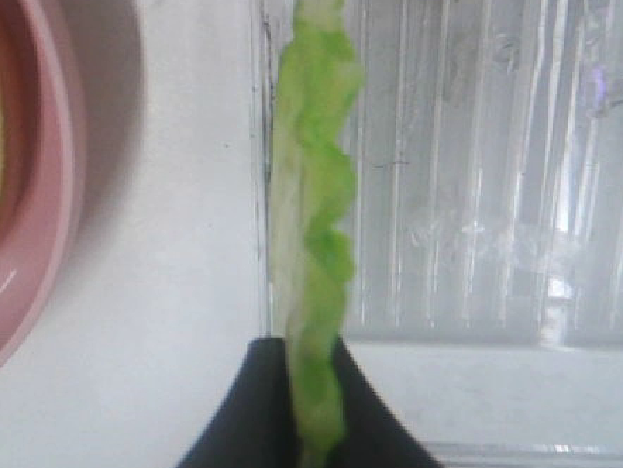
Say the depth of the spot at pixel (364,351). Report lengths in inches.
about 9.1 inches

Less than 10 inches between the lens and the spot at pixel (465,136)? Reply YES or NO.
YES

From this vantage point, how far off is the spot at pixel (448,384) in inches?
about 9.2 inches

For my depth test, please say which of the spot at pixel (344,447) and the spot at pixel (482,113) is the farther object.
the spot at pixel (482,113)

Is the spot at pixel (527,375) in excess of 3.9 inches from the lens? Reply YES or NO.
YES

